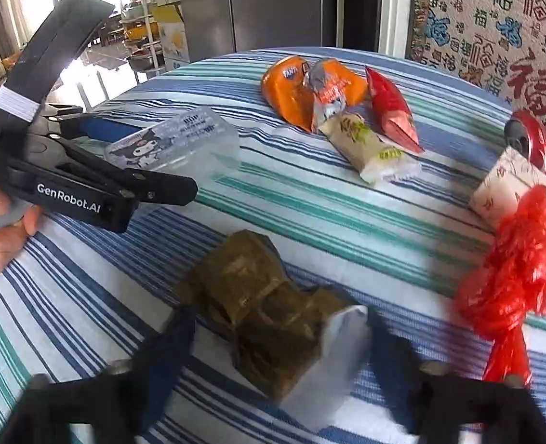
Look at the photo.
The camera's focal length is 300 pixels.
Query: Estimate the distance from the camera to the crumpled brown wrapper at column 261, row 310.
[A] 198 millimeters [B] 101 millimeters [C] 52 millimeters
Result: [B] 101 millimeters
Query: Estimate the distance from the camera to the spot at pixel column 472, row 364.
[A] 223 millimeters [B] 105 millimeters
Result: [B] 105 millimeters
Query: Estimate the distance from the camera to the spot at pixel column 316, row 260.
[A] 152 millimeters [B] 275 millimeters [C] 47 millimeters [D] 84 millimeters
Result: [A] 152 millimeters
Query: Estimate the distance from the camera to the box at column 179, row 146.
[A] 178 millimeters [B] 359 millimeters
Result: [A] 178 millimeters
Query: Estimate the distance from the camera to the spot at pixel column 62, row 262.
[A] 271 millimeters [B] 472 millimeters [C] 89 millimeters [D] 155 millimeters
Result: [D] 155 millimeters
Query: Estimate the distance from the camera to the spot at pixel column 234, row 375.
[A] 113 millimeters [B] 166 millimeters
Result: [A] 113 millimeters
